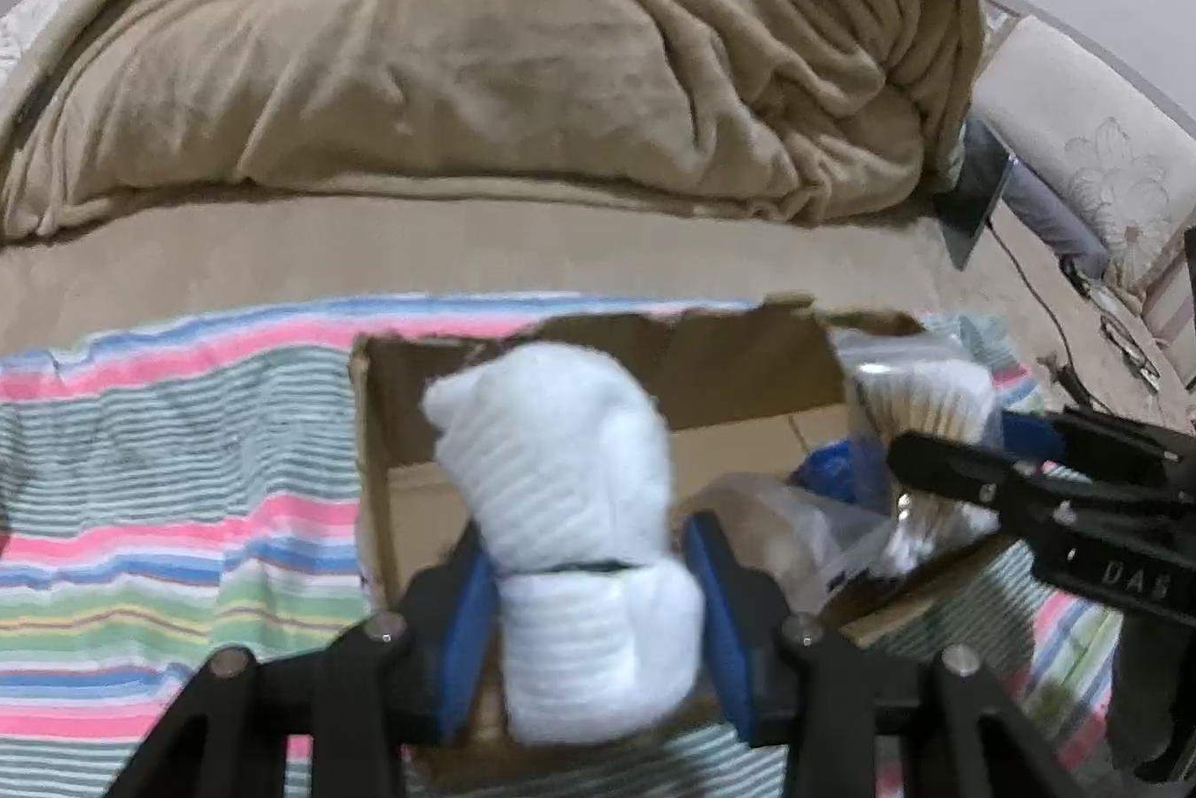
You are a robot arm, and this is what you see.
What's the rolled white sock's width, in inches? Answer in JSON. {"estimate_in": 1.4}
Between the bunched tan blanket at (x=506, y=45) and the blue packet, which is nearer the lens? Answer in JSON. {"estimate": "blue packet"}
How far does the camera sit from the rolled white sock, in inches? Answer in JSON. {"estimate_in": 3.8}
